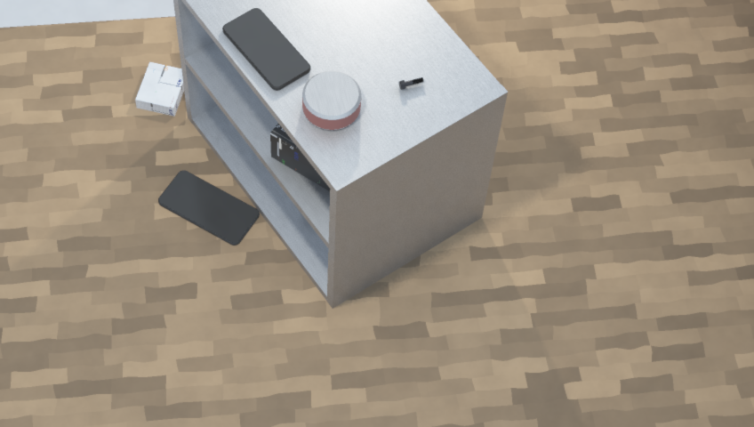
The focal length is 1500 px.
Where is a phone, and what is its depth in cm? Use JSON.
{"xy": [209, 207], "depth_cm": 250.6}
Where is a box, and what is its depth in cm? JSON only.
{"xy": [161, 89], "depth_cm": 259.9}
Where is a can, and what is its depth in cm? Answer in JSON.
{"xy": [332, 100], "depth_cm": 214.3}
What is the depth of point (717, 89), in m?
2.681
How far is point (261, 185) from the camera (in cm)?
252.3
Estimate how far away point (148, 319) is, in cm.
240.7
